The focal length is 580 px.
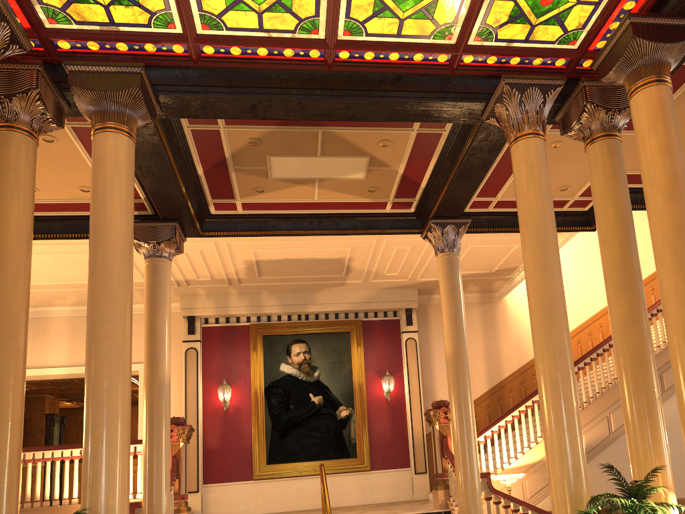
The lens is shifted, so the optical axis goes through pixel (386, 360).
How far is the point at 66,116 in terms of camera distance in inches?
226

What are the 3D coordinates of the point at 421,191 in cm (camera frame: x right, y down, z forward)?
(45, -247, 850)

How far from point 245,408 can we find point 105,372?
26.7 ft

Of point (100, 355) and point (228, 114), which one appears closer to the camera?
point (100, 355)

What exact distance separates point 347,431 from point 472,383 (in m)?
3.22

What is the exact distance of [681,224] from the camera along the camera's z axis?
4.83 m

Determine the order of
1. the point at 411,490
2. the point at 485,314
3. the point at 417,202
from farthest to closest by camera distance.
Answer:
the point at 485,314
the point at 411,490
the point at 417,202

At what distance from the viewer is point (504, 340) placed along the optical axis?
14233mm

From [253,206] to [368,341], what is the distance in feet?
17.9

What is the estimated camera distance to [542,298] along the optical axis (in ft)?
17.9

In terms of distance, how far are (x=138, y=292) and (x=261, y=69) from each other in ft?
25.7

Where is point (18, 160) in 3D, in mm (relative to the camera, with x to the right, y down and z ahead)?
(-3183, -1710, 4966)

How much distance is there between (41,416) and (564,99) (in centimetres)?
1393

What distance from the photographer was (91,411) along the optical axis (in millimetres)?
4645

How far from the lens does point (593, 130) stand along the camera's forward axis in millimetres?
5939

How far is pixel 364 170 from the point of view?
25.6 ft

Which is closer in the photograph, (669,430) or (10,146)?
(10,146)

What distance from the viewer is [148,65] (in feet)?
18.0

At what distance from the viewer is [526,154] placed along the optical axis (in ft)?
18.8

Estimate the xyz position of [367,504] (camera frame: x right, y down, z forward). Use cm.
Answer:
(-41, 314, 1271)

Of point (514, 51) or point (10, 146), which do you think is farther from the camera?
point (514, 51)

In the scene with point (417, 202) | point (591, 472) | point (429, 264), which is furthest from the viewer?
point (429, 264)

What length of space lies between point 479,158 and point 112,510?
5535 mm
